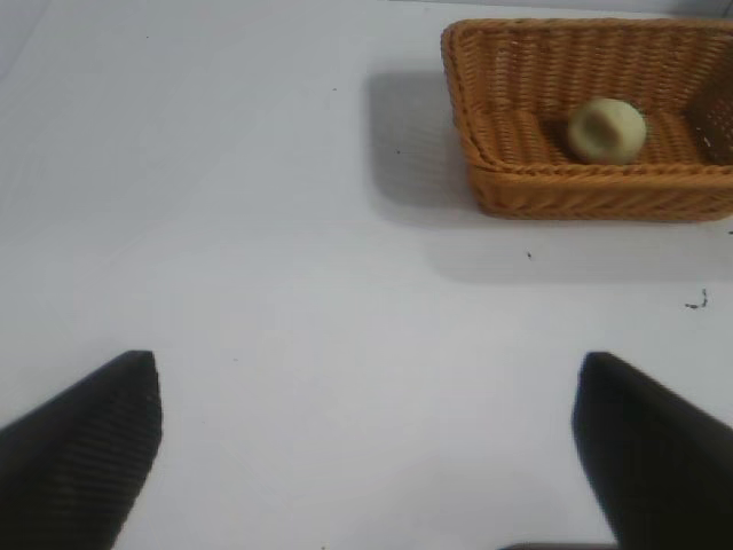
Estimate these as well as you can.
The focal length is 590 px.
From the viewpoint of this photo, point [645, 126] is 45.8 cm away.
As for point [545, 489] and point [298, 189], the farther away is point [298, 189].
In this image, the depth of point [635, 213] is roughly 42.7 cm.
The direct distance between point [635, 213] and point [645, 126] works out to 7.9 cm.
The image puts point [150, 142] at a depth of 47.0 cm.
The camera sees point [80, 309] at a depth of 38.2 cm.
